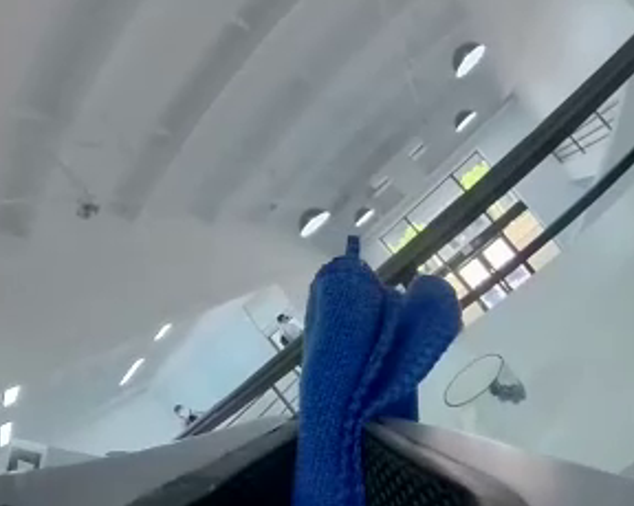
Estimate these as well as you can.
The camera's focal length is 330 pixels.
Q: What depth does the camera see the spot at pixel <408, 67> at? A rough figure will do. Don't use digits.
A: five hundred twenty-eight centimetres
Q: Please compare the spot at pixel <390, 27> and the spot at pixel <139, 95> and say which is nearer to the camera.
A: the spot at pixel <139, 95>
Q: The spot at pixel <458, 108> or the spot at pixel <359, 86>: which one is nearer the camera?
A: the spot at pixel <359, 86>
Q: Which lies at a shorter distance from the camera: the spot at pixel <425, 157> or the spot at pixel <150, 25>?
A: the spot at pixel <150, 25>
